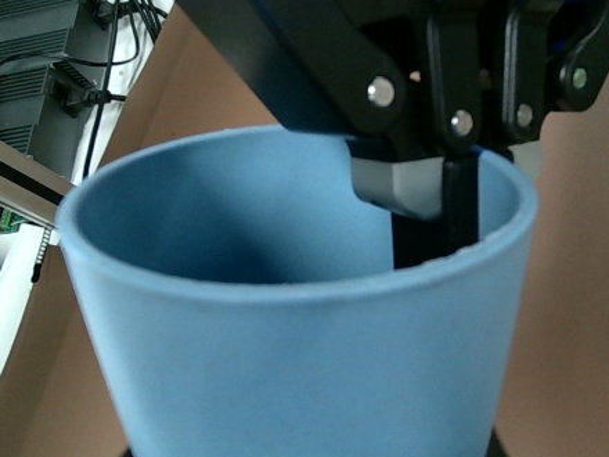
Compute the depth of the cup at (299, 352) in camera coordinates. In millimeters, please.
79
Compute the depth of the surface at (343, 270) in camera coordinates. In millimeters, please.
146
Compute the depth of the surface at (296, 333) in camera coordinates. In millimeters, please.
78
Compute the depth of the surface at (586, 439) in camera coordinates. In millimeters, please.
340
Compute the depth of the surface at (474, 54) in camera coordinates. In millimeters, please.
112
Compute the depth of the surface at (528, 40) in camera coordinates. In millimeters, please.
119
